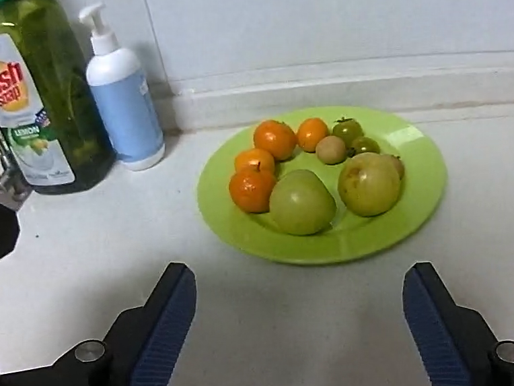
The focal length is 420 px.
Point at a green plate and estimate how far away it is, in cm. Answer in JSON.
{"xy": [354, 236], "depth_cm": 30.8}
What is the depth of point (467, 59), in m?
0.448
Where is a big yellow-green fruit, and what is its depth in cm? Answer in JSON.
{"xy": [302, 206], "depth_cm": 30.5}
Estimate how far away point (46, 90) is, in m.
0.353
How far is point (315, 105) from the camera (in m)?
0.476
